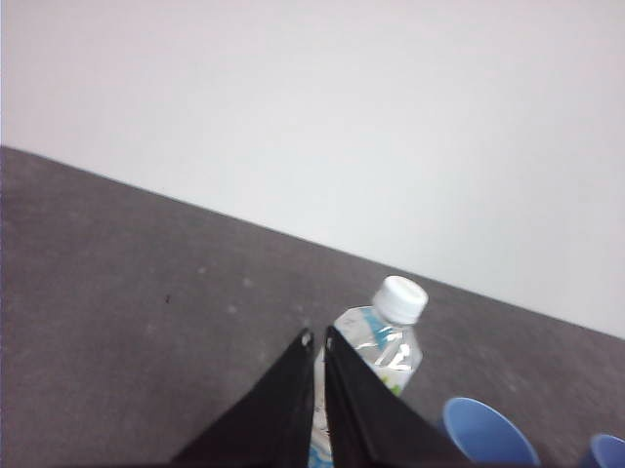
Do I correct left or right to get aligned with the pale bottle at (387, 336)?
right
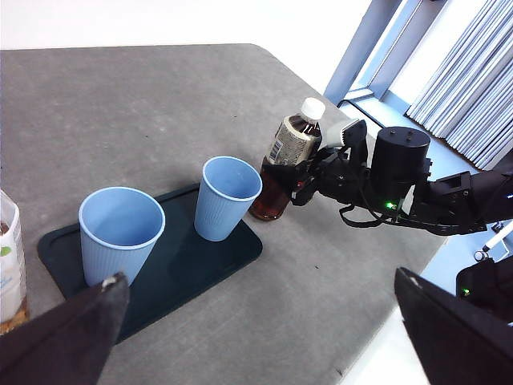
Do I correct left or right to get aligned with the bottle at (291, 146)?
right
